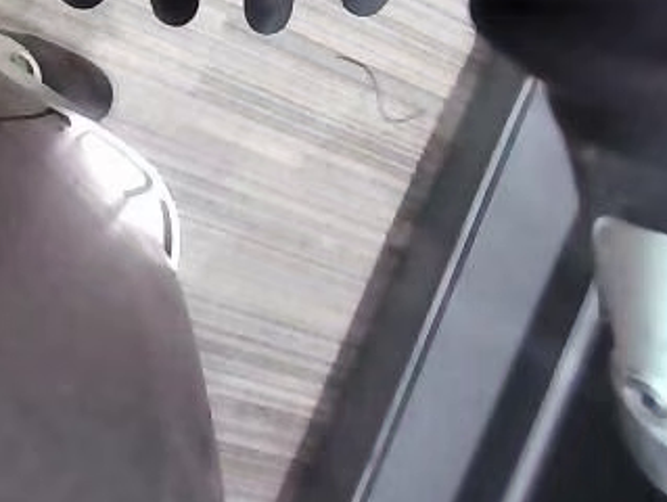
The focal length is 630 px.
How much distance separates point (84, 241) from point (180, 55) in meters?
0.446

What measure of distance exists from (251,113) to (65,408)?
513 millimetres

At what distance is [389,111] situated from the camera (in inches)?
25.01

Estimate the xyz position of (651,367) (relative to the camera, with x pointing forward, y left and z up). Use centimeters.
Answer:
(10.3, -4.6, -1.6)

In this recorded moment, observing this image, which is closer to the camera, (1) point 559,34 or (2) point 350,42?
(1) point 559,34

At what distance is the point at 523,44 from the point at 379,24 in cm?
57.0

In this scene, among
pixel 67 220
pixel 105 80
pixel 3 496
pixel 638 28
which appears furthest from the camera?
pixel 105 80

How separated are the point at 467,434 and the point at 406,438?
0.202 ft

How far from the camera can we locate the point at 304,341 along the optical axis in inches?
26.95

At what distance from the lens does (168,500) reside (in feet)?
0.375

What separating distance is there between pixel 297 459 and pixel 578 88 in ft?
2.298

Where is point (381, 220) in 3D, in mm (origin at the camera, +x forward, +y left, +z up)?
(669, -48, 33)

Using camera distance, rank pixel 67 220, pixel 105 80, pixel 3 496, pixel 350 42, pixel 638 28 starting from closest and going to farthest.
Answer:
pixel 638 28 < pixel 3 496 < pixel 67 220 < pixel 105 80 < pixel 350 42

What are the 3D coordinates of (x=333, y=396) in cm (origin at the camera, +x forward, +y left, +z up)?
(71.5, 0.3, -15.4)

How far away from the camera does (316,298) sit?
0.673 metres

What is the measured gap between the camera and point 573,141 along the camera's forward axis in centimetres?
8.1

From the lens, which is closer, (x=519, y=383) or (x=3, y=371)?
(x=3, y=371)

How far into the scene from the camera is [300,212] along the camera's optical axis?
63.7cm

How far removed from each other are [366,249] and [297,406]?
0.185 metres

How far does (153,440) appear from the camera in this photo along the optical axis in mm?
118

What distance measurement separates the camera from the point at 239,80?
577 mm

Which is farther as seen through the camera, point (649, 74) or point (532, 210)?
point (532, 210)

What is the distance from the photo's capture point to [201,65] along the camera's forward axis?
0.561m
